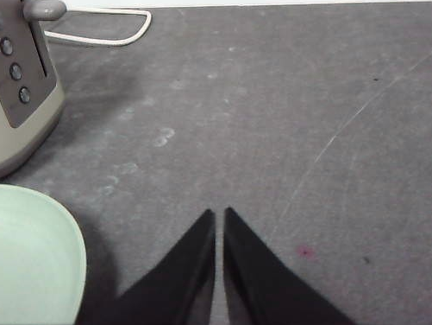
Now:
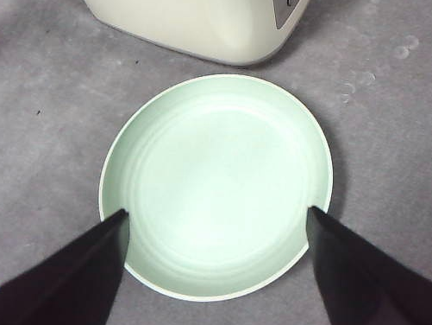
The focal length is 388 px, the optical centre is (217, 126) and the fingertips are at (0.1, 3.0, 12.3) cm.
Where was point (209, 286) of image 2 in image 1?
out of view
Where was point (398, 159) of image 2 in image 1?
[173, 232]
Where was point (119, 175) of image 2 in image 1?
out of view
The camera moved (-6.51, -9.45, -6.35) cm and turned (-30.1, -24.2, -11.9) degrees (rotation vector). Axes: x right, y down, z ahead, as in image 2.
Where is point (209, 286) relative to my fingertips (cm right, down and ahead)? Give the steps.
Match in image 1: out of view, so can't triangulate
Estimated depth ≈ 29.4 cm
Right of the camera = (x - centre x) * depth / focal length = (209 - 217) * 29.4 / 388 = -0.6 cm
Down from the camera = (y - centre y) * depth / focal length = (286 - 126) * 29.4 / 388 = 12.1 cm
Offset = (right, down, depth) - fingertips = (-0.6, 12.1, 29.4) - (0.1, 3.0, 12.3) = (-0.7, 9.1, 17.1) cm
Would the fingertips close on that exact spot? no
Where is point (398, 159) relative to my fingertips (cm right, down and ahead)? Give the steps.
Match in image 1: (173, 232)
Lens distortion: small
With the camera's turn undone = (173, 232) rotated by (30.1, 24.2, 11.9) degrees = (344, 28)
Parallax in y = 28 - 159 = -131 px
Pixels from centre = 28 - 126 = -98 px
Depth = (focal length * move down - pixels from centre * move ahead) / parallax = (388 * (-9.45) - (-98) * (-6.35)) / (-131) = (-3666.6 - 622.3) / (-131) = -4288.9 / (-131) = 32.7 cm
Right of the camera = (x - centre x) * depth / focal length = (398 - 217) * 32.7 / 388 = 15.3 cm
Down from the camera = (y - centre y) * depth / focal length = (159 - 126) * 32.7 / 388 = 2.8 cm
Offset = (right, down, depth) - fingertips = (15.3, 2.8, 32.7) - (0.1, 3.0, 12.3) = (15.2, -0.2, 20.4) cm
Would the fingertips close on that exact spot? no
